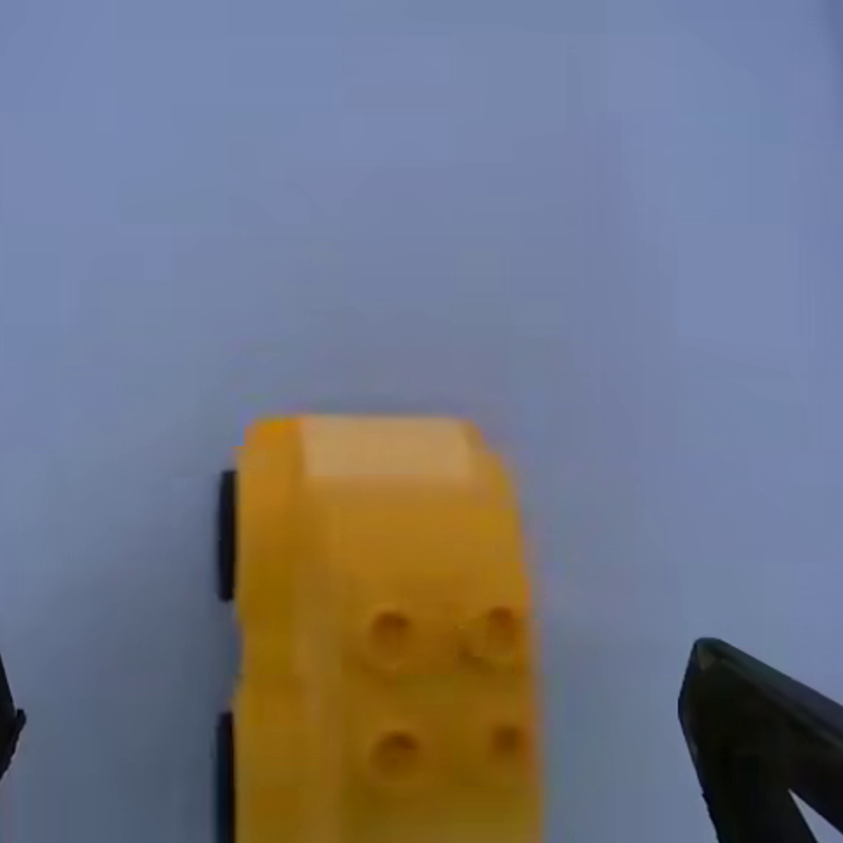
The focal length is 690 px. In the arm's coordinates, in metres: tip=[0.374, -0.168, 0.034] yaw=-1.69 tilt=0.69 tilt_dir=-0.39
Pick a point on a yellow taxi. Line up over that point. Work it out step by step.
Yellow taxi: pixel (385, 652)
Where the gripper would land: (321, 664)
Offset right in the picture: about 0.010 m
Offset up in the picture: about 0.002 m
Picture right, in the arm's axes = (cos(yaw), sin(yaw)) = (cos(-1.69), sin(-1.69)) = (-0.119, -0.993)
Picture up, in the arm's axes = (-sin(yaw), cos(yaw)) = (0.993, -0.119)
Move = offset right * picture right + offset up * picture up = 0.010 * (-0.119, -0.993) + 0.002 * (0.993, -0.119) = (0.001, -0.010) m
Goal = tip + move = (0.374, -0.168) + (0.001, -0.010) = (0.375, -0.178) m
Length of the move = sqrt(0.001^2 + (-0.010)^2) = 0.010 m
Lined up before moving (within 0.02 m)? 0.010 < 0.02, so yes
